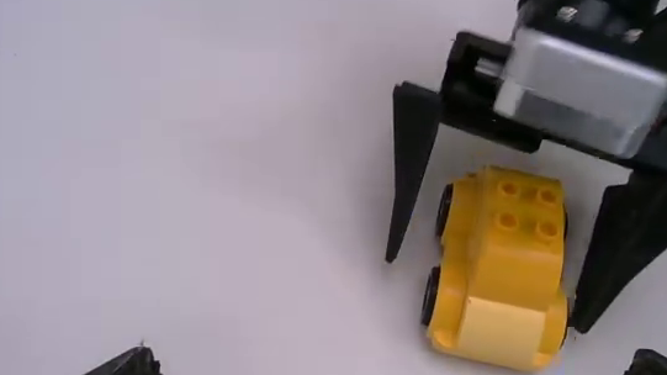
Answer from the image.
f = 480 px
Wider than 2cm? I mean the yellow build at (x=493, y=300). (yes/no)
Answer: yes
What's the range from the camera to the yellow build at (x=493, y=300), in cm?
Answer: Roughly 19.4cm from the viewpoint.
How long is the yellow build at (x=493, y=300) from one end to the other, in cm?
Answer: close to 8.4cm
